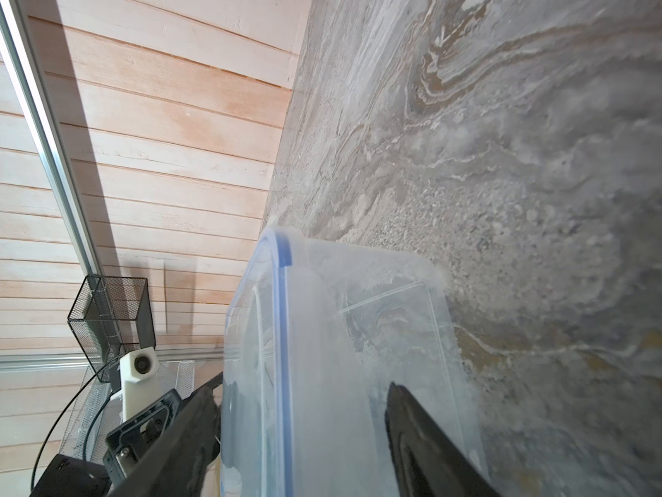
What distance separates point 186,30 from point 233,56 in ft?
0.238

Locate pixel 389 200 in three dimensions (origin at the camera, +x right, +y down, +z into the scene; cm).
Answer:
(3.8, -3.0, 19.2)

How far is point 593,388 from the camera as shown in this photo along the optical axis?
0.304 feet

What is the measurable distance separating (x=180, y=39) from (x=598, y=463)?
0.564 metres

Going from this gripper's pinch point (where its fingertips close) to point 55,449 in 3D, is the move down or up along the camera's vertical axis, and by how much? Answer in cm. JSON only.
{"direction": "down", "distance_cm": 49.9}

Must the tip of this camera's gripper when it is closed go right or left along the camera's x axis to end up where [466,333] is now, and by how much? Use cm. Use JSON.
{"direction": "right", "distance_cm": 7.0}

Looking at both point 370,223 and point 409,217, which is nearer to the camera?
point 409,217

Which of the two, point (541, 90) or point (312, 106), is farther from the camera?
point (312, 106)

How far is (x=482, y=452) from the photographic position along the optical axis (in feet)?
0.404

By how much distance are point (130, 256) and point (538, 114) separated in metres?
0.813

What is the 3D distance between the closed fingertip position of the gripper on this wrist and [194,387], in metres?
1.021

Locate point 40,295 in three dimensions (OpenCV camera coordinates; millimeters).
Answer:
(-788, 120, 676)

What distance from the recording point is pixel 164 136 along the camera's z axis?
0.489m

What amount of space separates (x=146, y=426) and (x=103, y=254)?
58.1 cm

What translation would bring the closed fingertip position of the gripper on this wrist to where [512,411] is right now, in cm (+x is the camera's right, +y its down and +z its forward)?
(7.7, 0.8, 1.8)

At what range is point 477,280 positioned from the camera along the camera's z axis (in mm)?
130

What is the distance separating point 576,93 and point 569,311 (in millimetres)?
67

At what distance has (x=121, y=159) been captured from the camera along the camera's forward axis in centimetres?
49.9

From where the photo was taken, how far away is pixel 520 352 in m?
0.112

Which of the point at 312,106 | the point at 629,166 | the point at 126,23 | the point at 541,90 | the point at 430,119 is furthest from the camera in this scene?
the point at 126,23

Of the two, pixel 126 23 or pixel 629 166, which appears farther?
pixel 126 23

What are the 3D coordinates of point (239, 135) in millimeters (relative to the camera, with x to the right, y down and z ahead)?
(-178, -203, 517)

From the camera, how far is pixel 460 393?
13.4 centimetres

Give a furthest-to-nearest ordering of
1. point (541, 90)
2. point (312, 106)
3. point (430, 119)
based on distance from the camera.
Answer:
point (312, 106) → point (430, 119) → point (541, 90)

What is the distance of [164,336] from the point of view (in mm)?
921

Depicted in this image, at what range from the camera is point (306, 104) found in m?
0.370

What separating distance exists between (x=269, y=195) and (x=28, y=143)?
435 millimetres
